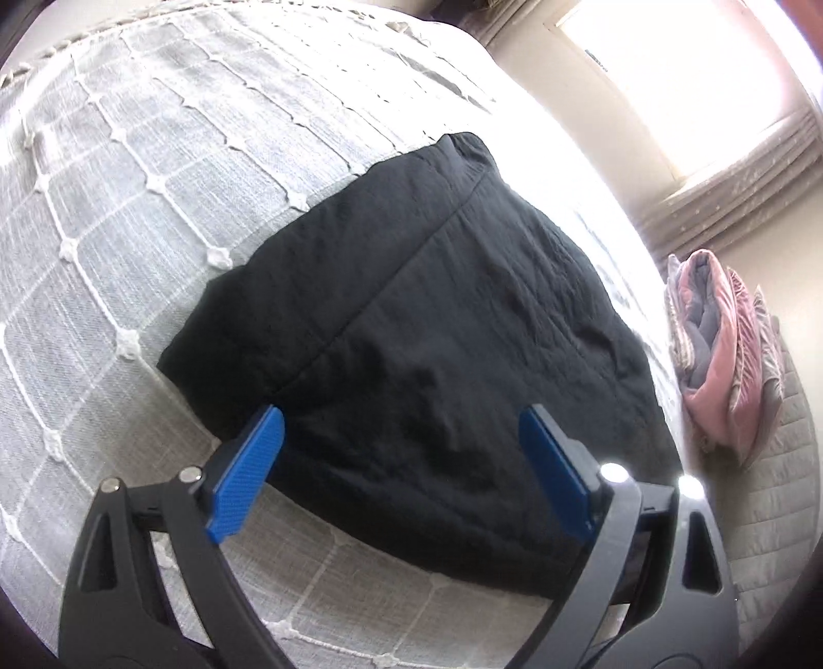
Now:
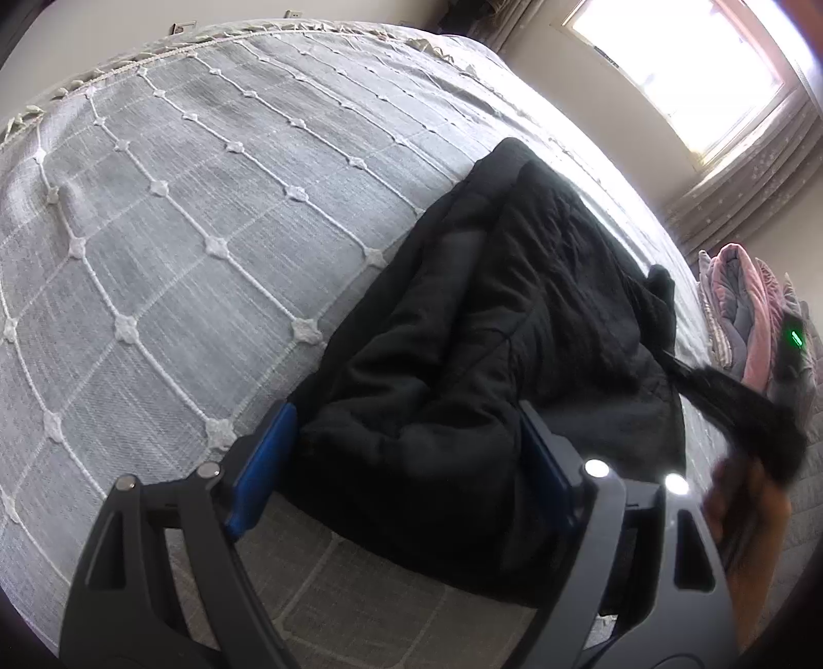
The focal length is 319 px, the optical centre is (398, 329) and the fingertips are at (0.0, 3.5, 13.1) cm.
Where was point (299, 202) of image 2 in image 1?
[236, 150]
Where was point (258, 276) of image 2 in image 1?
[185, 209]
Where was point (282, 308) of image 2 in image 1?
[200, 237]
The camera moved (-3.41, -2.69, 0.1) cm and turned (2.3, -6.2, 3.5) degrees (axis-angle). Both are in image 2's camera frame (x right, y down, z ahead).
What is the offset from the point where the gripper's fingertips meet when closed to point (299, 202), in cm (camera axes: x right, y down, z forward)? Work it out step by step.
Same point in image 1: (236, 150)
Lens distortion: too large to triangulate
Depth by eye: about 18.7 cm
Right of the camera: about -6.4 cm
Down from the camera: about -8.2 cm
From the fingertips = (right, down, depth) - fingertips = (-6.4, -8.2, 18.7) - (0.0, 3.5, 13.1) = (-6.4, -11.7, 5.6) cm
Is that point where the fingertips would close? no
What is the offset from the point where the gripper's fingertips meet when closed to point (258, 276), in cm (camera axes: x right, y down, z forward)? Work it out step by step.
Same point in image 1: (185, 209)
Lens distortion: too large to triangulate
Depth by eye: about 15.6 cm
Right of the camera: about -7.4 cm
Down from the camera: about -2.8 cm
From the fingertips = (right, down, depth) - fingertips = (-7.4, -2.8, 15.6) - (0.0, 3.5, 13.1) = (-7.4, -6.3, 2.5) cm
Is that point where the fingertips would close? no
